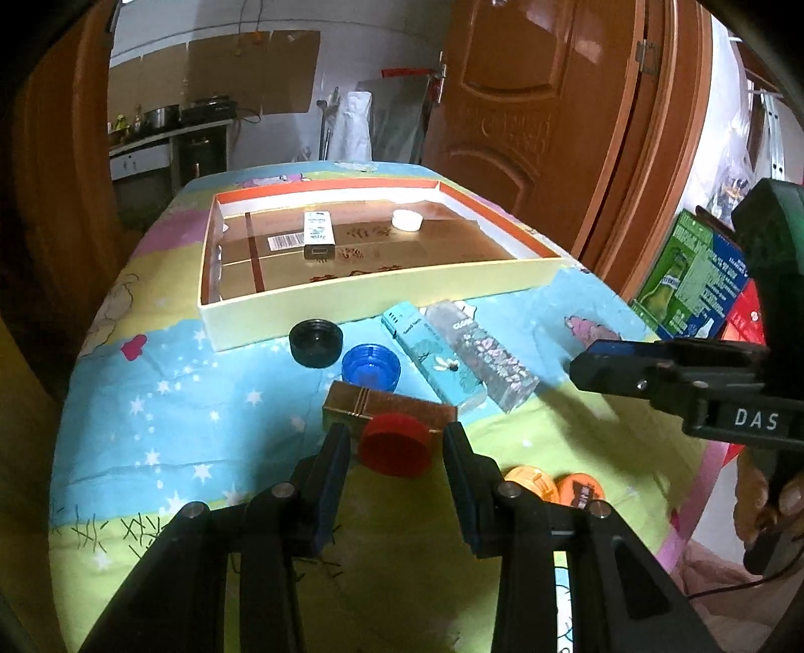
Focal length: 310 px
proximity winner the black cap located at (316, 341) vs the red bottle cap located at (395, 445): the red bottle cap
